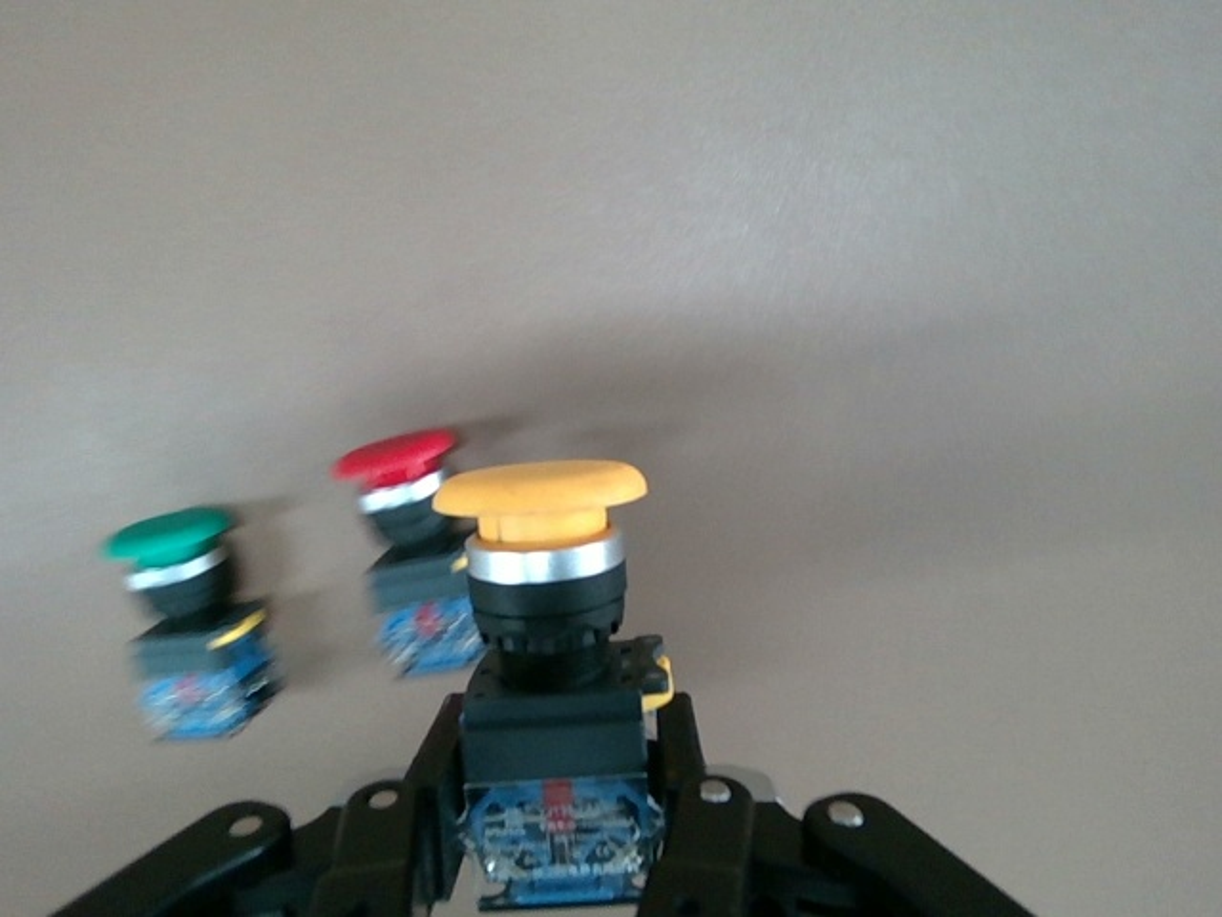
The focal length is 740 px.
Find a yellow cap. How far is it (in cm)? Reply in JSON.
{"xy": [541, 505], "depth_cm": 13.2}
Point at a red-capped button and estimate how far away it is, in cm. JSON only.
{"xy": [401, 459], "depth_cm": 23.6}
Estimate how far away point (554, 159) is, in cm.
23.9
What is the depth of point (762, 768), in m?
0.276
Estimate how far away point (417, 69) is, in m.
0.237
